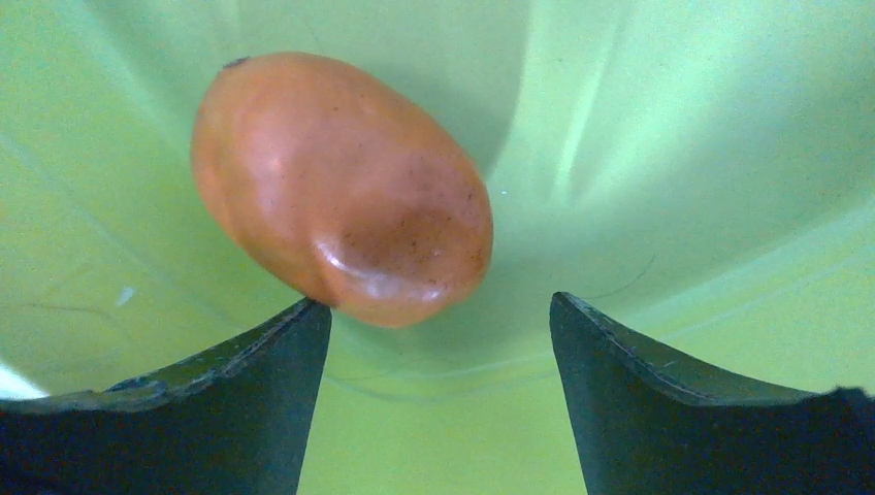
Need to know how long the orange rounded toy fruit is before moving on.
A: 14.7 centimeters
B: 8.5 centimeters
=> B
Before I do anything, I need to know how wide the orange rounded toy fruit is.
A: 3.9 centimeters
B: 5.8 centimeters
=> B
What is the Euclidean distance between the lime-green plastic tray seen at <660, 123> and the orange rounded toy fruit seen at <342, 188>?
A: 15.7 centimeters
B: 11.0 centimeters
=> B
